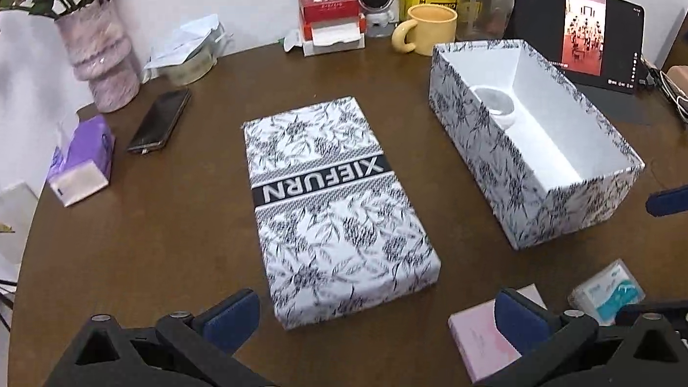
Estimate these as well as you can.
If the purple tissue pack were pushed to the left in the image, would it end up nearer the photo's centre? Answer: No.
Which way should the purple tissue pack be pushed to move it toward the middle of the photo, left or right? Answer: Right.
